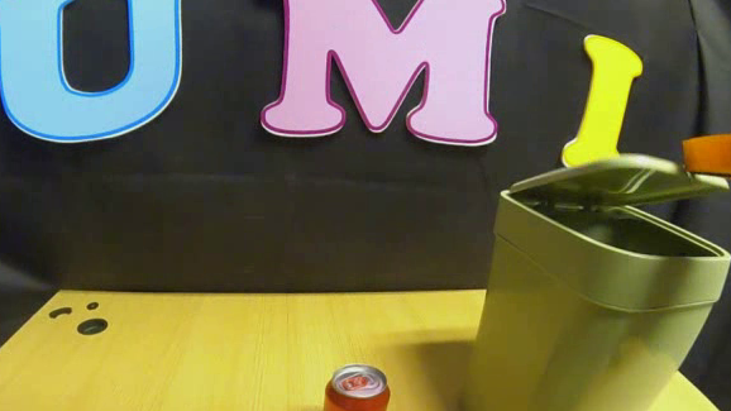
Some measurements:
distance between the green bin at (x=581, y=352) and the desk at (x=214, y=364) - 0.441 metres.
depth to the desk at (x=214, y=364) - 0.469 metres.
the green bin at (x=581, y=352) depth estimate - 0.259 metres.
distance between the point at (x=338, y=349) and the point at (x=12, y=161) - 0.625 metres.
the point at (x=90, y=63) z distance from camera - 0.455 metres.
